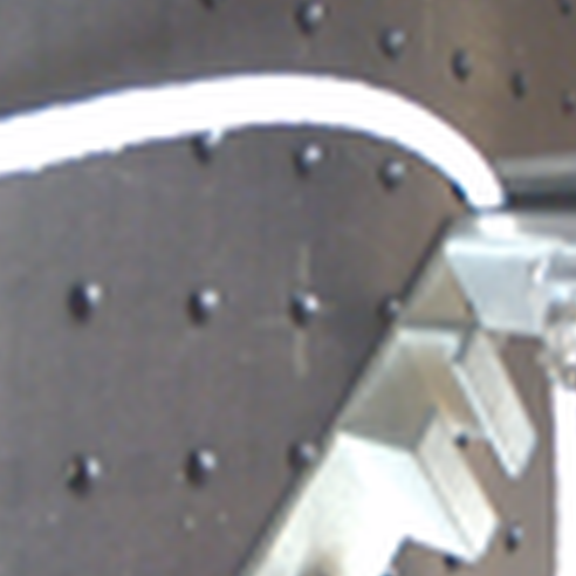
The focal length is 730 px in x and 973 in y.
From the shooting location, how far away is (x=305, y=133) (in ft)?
0.593

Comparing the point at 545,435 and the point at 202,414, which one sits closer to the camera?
the point at 202,414

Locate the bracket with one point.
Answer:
(414, 469)

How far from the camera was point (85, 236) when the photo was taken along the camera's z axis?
151 mm

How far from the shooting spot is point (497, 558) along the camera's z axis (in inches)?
8.74

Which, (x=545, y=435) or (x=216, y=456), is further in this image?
(x=545, y=435)

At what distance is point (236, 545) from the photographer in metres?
0.171

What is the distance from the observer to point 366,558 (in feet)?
0.628

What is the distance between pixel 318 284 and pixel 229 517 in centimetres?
4.9

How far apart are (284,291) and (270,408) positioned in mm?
22

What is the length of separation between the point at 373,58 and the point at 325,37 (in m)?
0.016

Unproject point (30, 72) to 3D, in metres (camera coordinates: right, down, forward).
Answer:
(-0.054, -0.033, 0.143)

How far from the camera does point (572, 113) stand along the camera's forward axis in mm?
244

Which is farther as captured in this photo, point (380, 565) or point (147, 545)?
point (380, 565)

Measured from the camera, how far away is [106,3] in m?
0.152

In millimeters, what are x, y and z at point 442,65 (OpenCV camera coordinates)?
(45, -49, 208)

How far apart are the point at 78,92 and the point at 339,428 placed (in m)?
0.090

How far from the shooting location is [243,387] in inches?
6.76
